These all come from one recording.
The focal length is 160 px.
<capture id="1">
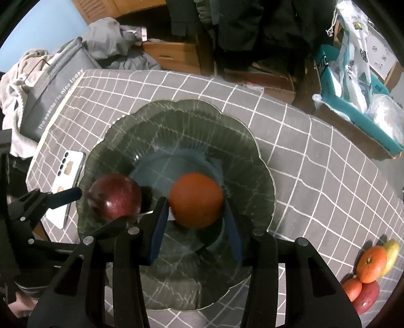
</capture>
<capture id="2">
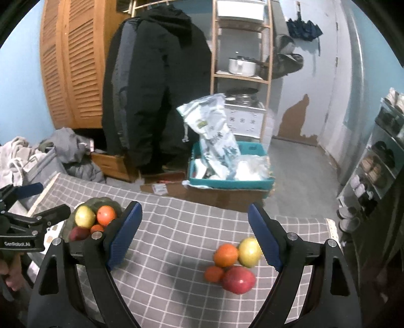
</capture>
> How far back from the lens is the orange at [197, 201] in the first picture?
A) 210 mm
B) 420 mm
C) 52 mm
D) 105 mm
D
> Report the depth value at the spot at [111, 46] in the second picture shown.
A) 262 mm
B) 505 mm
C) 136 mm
B
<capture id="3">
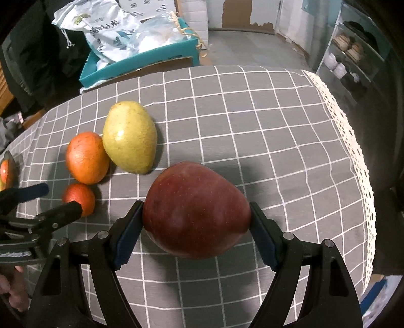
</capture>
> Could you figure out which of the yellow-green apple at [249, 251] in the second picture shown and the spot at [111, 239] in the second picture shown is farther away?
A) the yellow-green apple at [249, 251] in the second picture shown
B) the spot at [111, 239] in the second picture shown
A
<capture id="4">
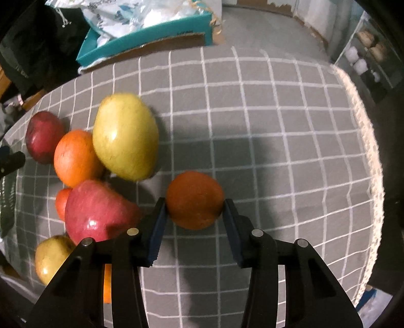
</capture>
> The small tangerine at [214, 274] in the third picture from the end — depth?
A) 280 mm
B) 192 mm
A
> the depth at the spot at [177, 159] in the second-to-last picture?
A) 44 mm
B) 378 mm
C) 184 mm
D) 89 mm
C
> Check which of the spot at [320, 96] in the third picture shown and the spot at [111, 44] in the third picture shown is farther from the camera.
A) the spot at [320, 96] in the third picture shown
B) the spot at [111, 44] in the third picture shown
B
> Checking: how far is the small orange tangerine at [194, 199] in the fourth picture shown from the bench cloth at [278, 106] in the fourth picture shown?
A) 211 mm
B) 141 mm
B
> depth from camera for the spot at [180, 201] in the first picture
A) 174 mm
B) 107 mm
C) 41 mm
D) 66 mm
B
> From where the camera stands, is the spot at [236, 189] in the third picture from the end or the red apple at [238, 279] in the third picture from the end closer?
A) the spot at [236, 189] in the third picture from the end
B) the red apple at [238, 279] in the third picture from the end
B
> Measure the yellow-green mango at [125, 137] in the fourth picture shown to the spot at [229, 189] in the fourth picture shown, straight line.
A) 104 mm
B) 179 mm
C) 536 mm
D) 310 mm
A
